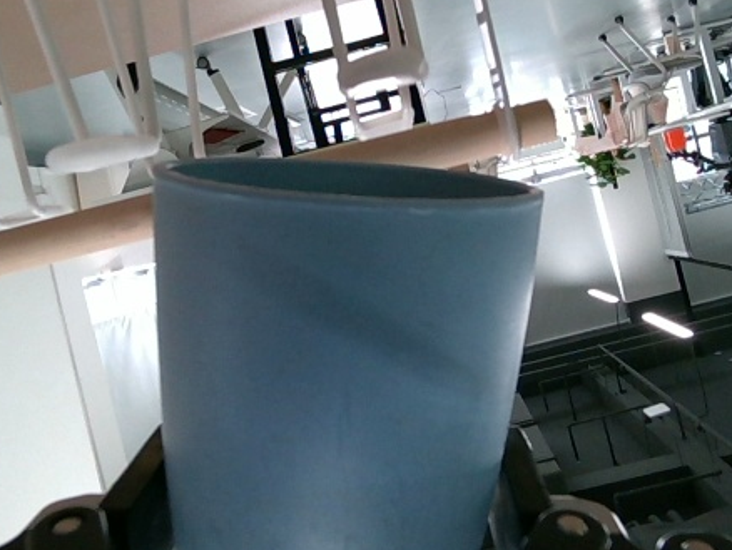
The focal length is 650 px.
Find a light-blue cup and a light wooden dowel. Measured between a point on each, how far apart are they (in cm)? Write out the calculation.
Light-blue cup: at (345, 303), depth ≈ 10.0 cm
Light wooden dowel: at (452, 144), depth ≈ 18.8 cm
Difference across the image ≈ 4.2 cm
Depth difference = 18.8 - 10.0 = 8.8 cm
Total distance = √(difference across the image² + depth difference²) = √(4.2² + 8.8²) = 9.8 cm
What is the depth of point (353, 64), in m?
0.219
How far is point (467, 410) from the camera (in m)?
0.115
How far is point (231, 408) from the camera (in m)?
0.108
